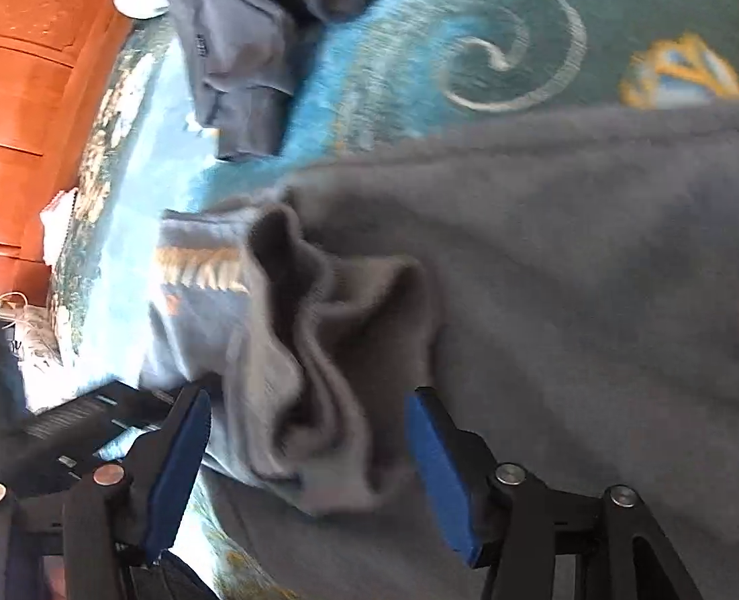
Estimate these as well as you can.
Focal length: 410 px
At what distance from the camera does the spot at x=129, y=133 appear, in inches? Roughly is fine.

23 in.

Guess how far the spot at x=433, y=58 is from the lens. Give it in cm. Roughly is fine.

20 cm.

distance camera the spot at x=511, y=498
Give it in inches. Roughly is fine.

3 in.

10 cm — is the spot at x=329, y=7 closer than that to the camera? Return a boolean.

False

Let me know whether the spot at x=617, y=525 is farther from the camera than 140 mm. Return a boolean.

False

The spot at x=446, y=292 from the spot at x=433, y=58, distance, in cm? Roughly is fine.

14 cm.

